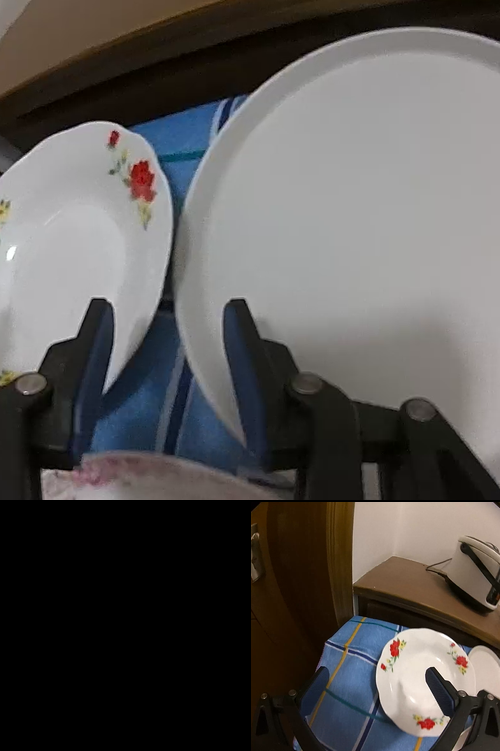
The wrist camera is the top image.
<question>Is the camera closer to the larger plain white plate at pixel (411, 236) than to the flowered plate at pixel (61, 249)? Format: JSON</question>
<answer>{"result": true}</answer>
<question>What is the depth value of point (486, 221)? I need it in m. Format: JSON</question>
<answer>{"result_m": 0.126}</answer>
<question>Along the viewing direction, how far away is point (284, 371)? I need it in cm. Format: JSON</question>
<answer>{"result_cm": 9.0}</answer>
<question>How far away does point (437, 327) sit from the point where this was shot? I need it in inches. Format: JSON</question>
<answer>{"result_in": 4.9}</answer>
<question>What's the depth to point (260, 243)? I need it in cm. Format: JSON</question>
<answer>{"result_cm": 16.1}</answer>
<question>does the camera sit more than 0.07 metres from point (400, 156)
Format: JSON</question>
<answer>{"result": true}</answer>
